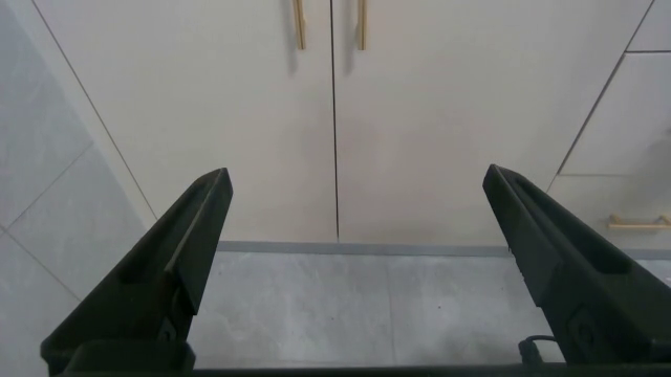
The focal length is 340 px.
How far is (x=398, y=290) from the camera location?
793 millimetres

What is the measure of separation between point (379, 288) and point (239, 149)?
1.504 ft

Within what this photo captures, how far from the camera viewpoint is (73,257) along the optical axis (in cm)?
54.4

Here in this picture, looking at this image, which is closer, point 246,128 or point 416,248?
point 246,128

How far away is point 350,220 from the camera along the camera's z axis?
69.1cm

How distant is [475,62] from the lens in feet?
1.494

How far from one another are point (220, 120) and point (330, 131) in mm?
172

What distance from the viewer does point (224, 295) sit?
79.8 centimetres

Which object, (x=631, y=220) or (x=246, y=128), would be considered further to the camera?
(x=631, y=220)

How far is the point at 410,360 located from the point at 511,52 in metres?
0.586

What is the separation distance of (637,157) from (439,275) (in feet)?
1.442

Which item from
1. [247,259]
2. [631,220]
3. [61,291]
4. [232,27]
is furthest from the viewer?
[247,259]

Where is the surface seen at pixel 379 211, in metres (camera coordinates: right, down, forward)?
(0.089, 0.038, 0.670)

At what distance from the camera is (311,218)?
692 mm

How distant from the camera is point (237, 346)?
28.21 inches

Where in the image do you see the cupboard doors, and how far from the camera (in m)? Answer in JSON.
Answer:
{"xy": [341, 115], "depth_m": 0.522}

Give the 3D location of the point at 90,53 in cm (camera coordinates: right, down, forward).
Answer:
(-33.1, -18.8, 46.4)

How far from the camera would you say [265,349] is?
0.711 m
